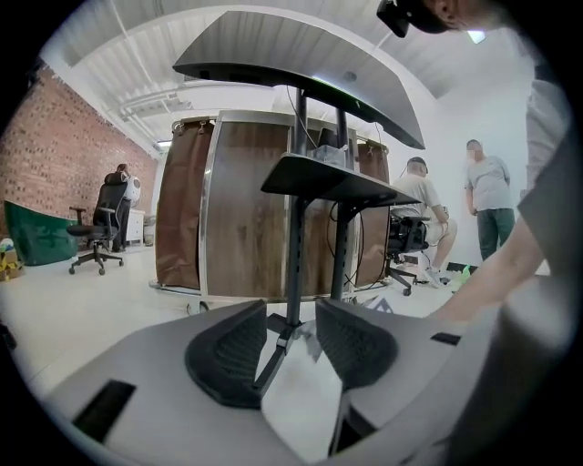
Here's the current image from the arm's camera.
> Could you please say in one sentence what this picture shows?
A wide-angle view from a gripper with two black fingers shows a black stand in front of brown panels, with several people and office chairs around a bright room.
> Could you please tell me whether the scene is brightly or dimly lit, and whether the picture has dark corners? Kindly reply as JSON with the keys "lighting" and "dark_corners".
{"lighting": "bright", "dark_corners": true}
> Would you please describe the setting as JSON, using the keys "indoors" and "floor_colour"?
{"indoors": true, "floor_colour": "white"}
> At what distance from the camera does the point near (337, 177) appear? No need to be exact.
~24 centimeters.
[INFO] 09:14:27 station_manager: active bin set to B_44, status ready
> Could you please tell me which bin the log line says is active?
The active bin is B_44.
